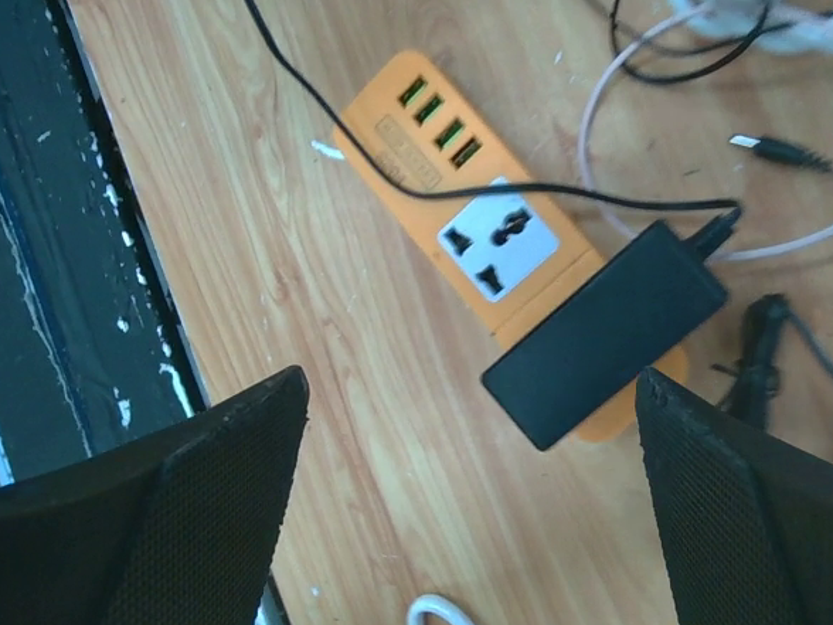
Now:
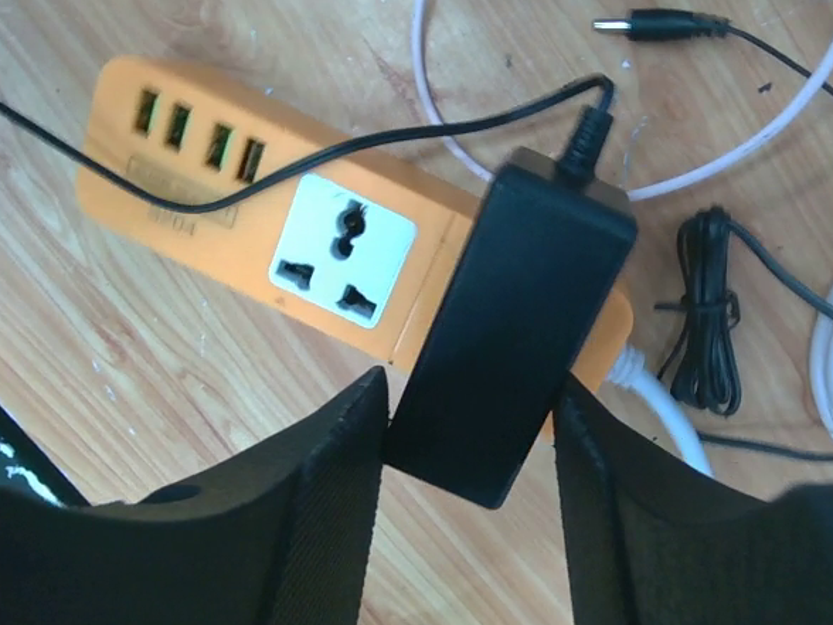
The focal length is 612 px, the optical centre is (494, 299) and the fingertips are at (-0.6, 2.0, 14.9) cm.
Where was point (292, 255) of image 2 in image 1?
[461, 227]
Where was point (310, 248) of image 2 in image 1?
[477, 228]
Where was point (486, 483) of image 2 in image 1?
[546, 433]
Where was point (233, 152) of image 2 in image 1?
[456, 142]
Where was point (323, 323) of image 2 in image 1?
[458, 284]
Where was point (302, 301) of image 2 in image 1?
[452, 262]
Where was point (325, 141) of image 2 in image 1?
[523, 166]
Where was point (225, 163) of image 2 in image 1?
[447, 147]
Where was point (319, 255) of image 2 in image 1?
[480, 236]
